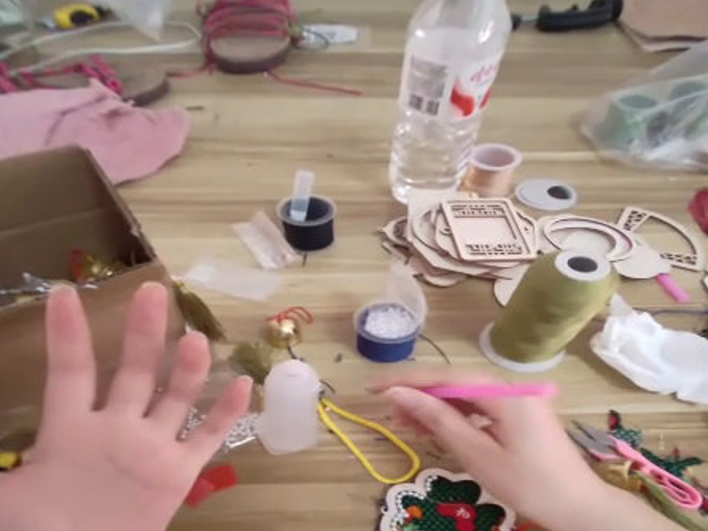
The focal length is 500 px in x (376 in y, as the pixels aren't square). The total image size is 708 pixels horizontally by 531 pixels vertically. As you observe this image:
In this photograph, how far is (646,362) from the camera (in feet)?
1.116

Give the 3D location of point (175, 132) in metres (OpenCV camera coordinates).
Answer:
(-0.179, -0.164, 0.568)

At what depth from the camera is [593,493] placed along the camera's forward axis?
0.665 ft

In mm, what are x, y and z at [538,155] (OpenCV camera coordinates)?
(185, -137, 568)

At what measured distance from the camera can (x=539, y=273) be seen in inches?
11.70

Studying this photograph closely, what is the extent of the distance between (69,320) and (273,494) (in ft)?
0.611

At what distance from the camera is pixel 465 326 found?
386 mm

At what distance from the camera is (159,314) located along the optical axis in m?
0.198

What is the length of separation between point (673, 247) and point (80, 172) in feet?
1.504

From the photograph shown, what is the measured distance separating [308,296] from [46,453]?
255 millimetres

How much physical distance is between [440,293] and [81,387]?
285 millimetres

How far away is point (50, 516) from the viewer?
0.562 feet

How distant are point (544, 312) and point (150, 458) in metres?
0.242

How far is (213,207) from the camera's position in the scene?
494 mm

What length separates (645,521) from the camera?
0.197 metres

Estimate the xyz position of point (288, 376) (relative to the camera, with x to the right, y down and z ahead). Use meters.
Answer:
(-0.030, 0.065, 0.216)

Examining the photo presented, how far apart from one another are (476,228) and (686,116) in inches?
10.83

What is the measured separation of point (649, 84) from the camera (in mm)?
583
